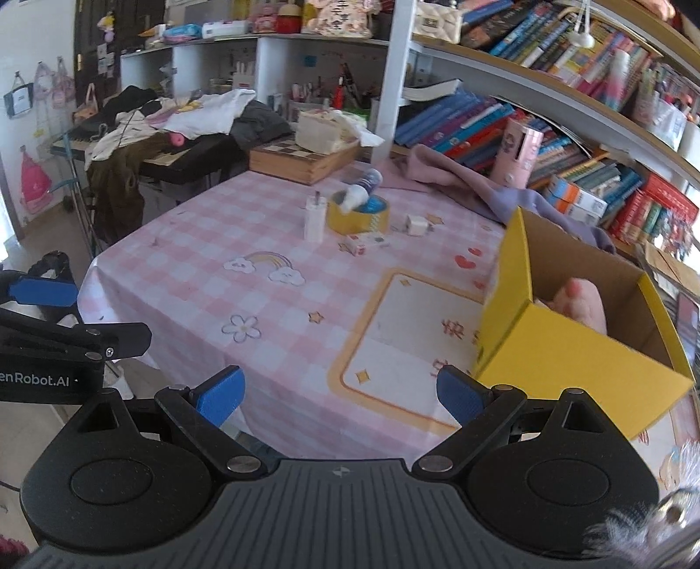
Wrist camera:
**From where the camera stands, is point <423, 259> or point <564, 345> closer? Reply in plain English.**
Point <564, 345> is closer.

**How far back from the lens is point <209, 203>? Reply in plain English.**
Somewhere near 514 millimetres.

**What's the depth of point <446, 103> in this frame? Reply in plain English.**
659 millimetres.

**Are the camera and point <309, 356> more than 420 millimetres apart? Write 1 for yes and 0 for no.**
0

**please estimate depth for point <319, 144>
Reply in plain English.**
Looks like 594 millimetres.

